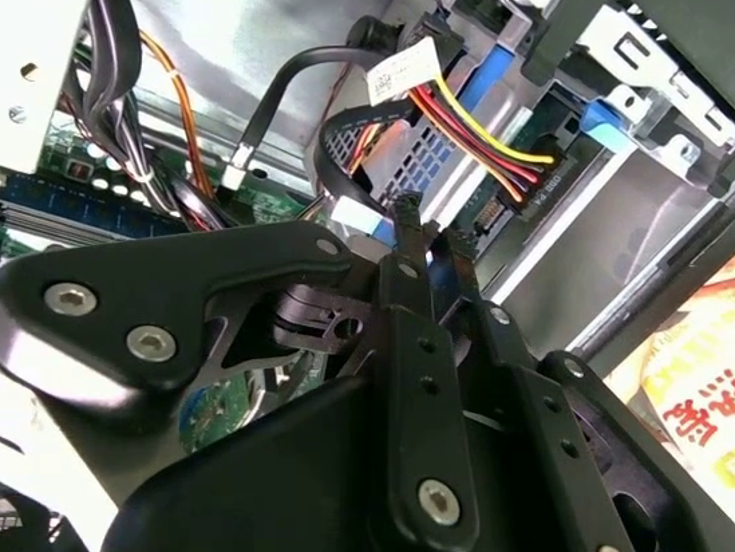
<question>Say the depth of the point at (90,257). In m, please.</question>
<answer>0.081 metres</answer>
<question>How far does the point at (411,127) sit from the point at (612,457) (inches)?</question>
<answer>5.9 inches</answer>
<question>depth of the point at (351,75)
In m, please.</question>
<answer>0.266 metres</answer>
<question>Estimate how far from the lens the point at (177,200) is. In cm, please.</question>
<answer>23.2 centimetres</answer>
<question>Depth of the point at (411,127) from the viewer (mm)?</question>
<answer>215 millimetres</answer>
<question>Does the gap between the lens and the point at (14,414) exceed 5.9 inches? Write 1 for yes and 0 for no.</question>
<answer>0</answer>
